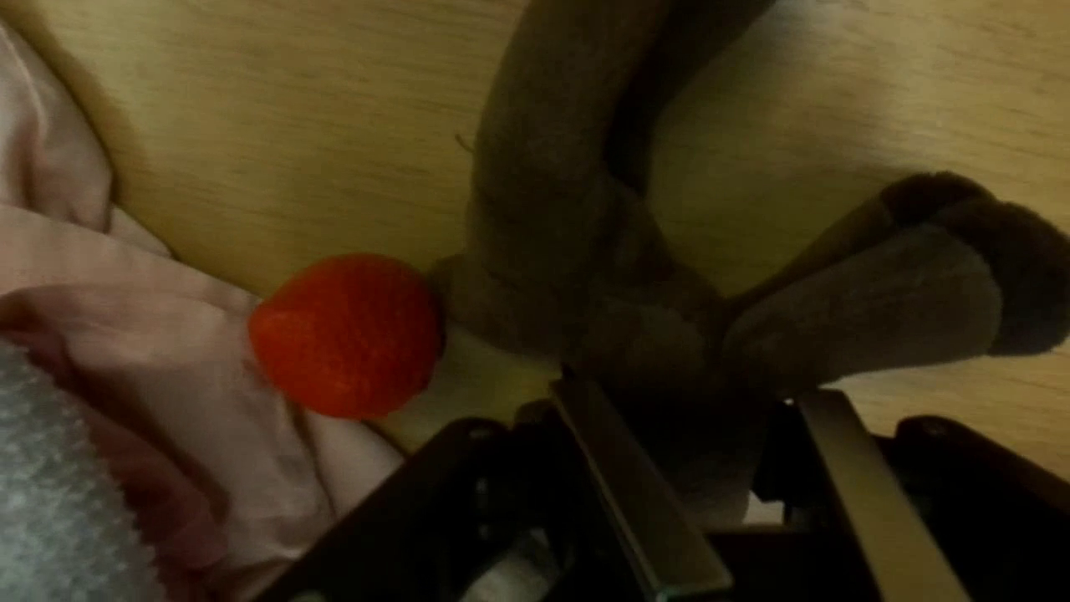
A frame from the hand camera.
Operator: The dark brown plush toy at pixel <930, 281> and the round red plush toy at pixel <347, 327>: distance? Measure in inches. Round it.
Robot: approx 5 inches
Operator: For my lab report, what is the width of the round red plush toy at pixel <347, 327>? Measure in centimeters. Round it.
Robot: Just about 4 centimeters.
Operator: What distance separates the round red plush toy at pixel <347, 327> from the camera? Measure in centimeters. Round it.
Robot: 14 centimeters.
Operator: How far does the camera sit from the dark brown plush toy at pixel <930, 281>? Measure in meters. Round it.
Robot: Roughly 0.11 meters.
